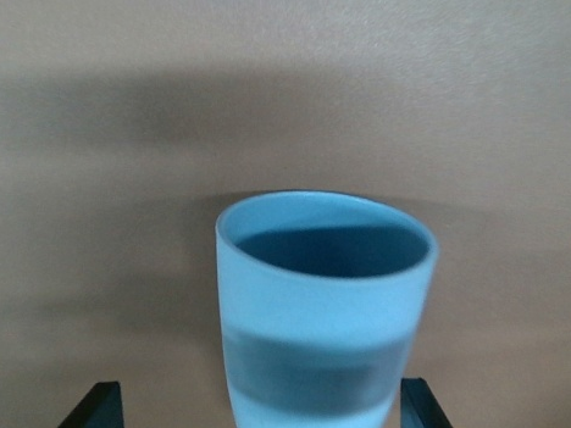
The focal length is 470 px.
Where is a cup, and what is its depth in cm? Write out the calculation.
Pixel: (316, 373)
Endpoints: (223, 342), (411, 342)
Apparent size = 411 − 223 = 188 px
True size ≈ 6.8 cm
Depth = focal length × true size ÷ apparent size = 470 × 6.8 ÷ 188 = 17.0 cm
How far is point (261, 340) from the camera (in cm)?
15.8
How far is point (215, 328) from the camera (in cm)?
22.3
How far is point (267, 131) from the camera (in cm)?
19.5
